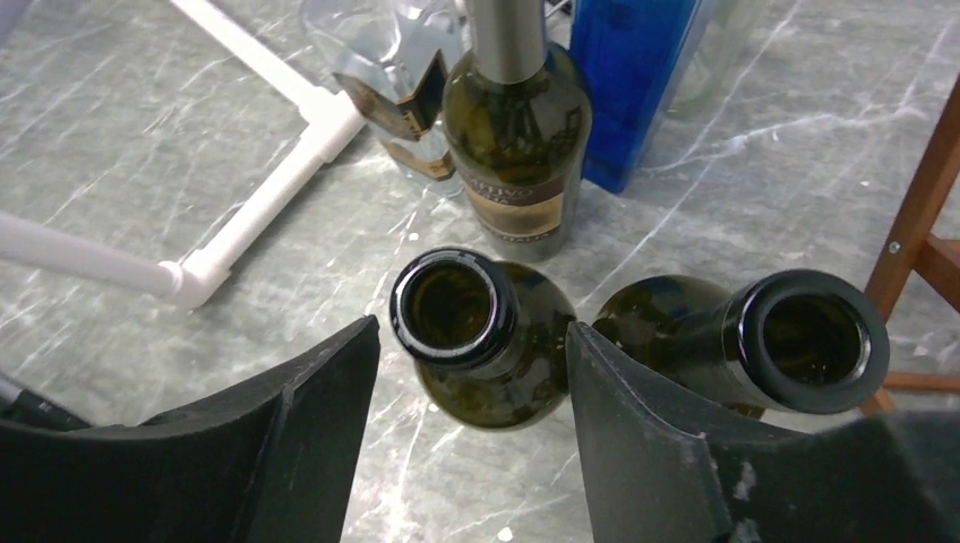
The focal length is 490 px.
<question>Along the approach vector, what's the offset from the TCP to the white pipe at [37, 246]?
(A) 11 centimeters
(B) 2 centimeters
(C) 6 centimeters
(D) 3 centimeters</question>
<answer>A</answer>
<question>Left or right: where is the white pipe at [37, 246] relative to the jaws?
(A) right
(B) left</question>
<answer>B</answer>
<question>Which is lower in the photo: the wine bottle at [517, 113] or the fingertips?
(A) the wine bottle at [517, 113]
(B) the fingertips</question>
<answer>B</answer>
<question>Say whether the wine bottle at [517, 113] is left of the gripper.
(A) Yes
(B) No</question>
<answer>B</answer>
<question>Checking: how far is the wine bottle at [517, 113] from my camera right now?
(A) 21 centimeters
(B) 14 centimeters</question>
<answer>A</answer>
